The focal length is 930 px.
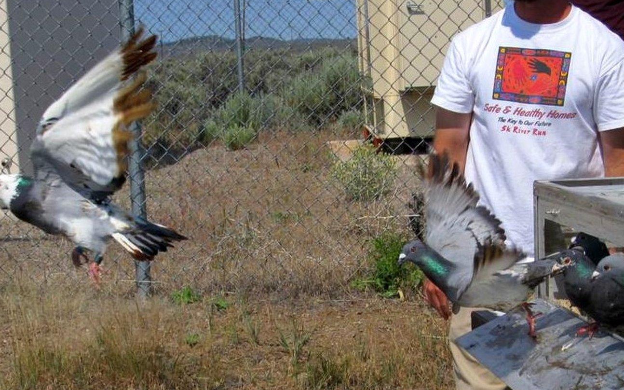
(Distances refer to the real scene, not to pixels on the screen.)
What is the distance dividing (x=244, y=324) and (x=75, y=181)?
1.77 metres

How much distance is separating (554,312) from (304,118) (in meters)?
6.94

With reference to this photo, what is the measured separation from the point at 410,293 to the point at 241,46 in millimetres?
3478

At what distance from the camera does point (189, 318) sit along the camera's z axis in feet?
17.6

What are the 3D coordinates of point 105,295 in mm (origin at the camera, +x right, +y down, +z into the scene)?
(-1179, 576, 5350)

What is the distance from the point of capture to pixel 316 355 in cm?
470

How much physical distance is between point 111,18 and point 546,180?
5595mm

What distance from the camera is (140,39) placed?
3452mm

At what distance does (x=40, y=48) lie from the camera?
728 cm

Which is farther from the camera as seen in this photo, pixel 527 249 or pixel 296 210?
pixel 296 210

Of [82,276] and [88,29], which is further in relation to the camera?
[88,29]

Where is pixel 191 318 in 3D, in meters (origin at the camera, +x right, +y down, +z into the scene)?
(-0.70, 0.71, 5.37)

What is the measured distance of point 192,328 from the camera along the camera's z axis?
522 cm

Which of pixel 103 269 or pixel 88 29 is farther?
pixel 88 29

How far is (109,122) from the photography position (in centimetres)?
353

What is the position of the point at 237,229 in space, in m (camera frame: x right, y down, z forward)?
(-0.48, 0.22, 6.07)

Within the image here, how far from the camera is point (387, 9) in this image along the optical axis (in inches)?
360

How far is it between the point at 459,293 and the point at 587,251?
43cm

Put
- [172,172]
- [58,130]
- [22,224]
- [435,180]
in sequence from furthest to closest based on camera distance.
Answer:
[172,172], [22,224], [58,130], [435,180]

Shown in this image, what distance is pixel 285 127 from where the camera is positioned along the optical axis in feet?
30.1

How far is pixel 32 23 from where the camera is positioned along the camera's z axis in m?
7.82

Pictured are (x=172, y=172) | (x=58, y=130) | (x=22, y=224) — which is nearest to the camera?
(x=58, y=130)

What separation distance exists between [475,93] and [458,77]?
77mm
